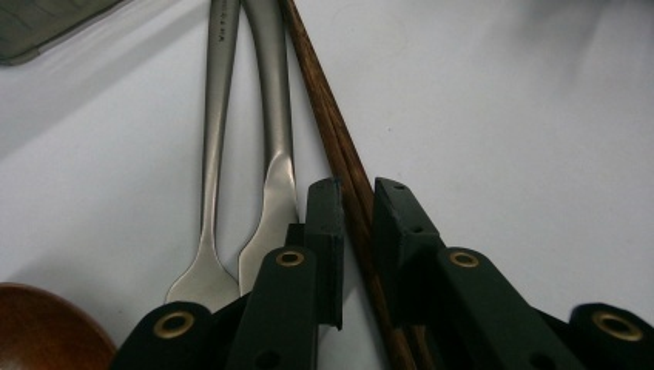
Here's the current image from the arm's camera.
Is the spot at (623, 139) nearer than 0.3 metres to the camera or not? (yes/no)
yes
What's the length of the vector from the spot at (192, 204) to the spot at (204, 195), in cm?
0.6 centimetres
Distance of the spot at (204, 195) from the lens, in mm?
116 millimetres
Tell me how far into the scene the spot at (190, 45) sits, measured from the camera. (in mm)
149 millimetres
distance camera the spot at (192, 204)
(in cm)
11.8 centimetres
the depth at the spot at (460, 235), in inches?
5.1 inches
